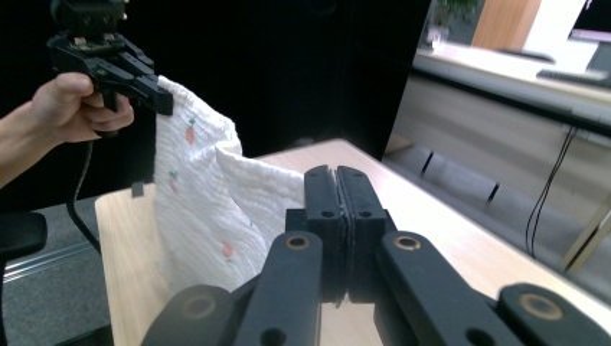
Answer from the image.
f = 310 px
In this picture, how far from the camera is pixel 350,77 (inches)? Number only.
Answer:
48.1
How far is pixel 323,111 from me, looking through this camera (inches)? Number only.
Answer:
48.6
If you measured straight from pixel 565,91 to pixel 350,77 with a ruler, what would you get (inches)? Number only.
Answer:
29.8
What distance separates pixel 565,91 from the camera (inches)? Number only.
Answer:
43.2
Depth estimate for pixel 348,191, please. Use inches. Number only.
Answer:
3.7
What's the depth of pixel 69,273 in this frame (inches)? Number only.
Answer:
48.1
